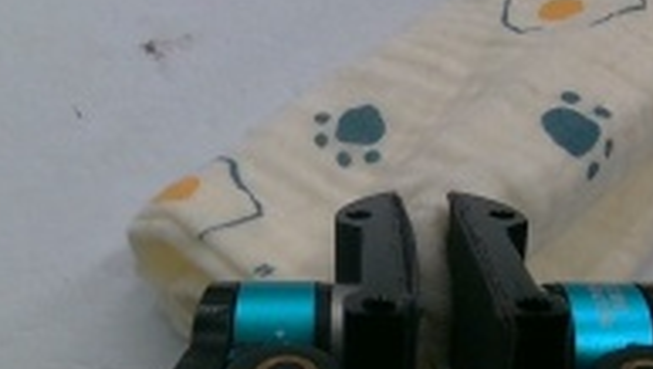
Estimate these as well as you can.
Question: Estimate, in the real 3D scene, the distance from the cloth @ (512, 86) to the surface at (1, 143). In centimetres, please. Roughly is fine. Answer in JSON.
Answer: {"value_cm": 11}

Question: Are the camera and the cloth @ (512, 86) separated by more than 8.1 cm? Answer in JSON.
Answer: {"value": true}

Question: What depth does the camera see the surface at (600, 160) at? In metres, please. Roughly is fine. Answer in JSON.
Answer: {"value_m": 0.14}

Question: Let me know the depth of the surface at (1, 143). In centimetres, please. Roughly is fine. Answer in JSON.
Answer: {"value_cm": 17}

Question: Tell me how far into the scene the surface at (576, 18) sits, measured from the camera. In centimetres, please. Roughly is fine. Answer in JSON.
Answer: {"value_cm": 18}

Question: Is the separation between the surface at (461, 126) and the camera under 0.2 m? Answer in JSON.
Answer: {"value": true}

